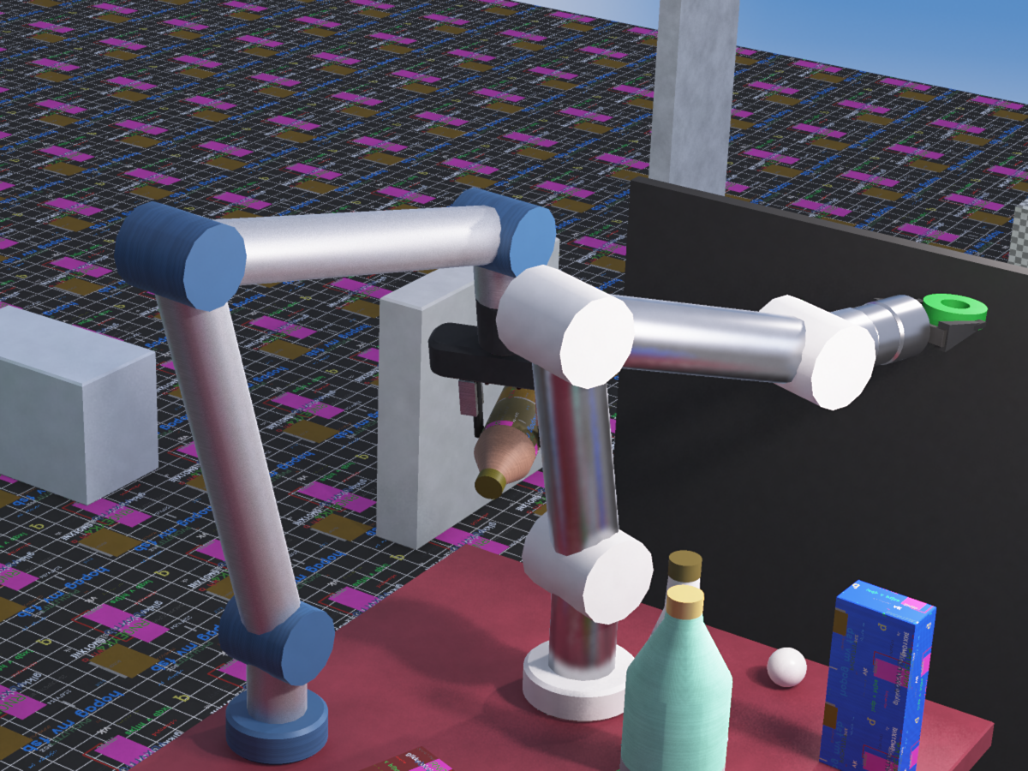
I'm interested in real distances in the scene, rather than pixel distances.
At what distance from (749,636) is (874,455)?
1.051 ft

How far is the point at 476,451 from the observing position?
240.6 centimetres

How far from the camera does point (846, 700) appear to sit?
7.236 ft

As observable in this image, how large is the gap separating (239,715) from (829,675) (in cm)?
56.1

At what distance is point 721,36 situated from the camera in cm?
490.6

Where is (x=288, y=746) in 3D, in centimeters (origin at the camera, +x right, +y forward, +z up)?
(-21.3, 219.9, -34.0)

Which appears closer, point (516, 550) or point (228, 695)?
point (228, 695)

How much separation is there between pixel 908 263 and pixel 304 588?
5.385 ft

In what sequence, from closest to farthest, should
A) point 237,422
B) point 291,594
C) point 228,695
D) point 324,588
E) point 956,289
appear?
point 237,422, point 291,594, point 956,289, point 228,695, point 324,588

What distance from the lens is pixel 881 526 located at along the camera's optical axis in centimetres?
273.9

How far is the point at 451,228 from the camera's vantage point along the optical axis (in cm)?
218.4

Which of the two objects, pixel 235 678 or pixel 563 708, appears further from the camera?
pixel 235 678

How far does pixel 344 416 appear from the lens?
15.091 feet

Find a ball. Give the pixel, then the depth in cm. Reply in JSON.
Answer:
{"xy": [786, 667], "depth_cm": 235.1}

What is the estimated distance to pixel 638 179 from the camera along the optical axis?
2.778 metres

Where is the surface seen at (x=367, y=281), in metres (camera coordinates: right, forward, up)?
(-0.332, 5.269, 0.235)

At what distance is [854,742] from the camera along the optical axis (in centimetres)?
221.6

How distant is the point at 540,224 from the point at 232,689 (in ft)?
5.249
